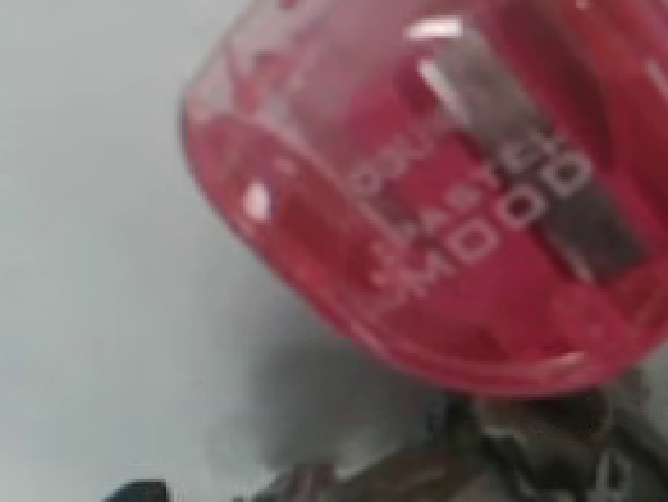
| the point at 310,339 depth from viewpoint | 125 mm |
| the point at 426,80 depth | 93 mm |
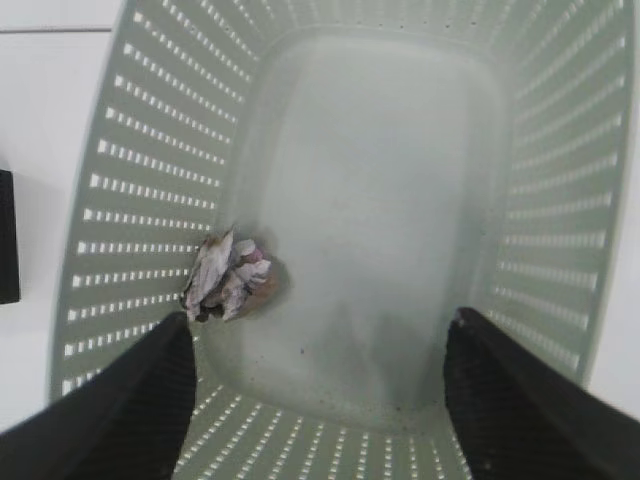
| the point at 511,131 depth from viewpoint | 215 mm |
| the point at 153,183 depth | 193 mm |
